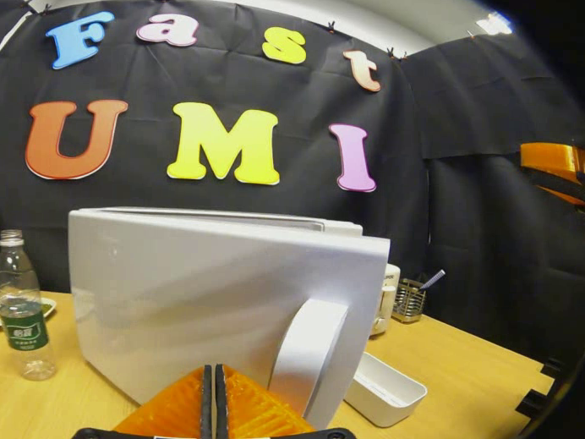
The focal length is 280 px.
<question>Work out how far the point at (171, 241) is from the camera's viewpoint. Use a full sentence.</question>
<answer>Relative to the camera, the point at (171, 241) sits at a depth of 6.4 inches.</answer>
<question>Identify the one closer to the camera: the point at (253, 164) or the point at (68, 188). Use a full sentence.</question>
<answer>Between the point at (253, 164) and the point at (68, 188), the one that comes first in depth is the point at (68, 188).</answer>
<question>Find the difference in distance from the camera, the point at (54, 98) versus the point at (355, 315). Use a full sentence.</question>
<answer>Along the optical axis, the point at (54, 98) is offset behind the point at (355, 315) by 14.3 inches.</answer>
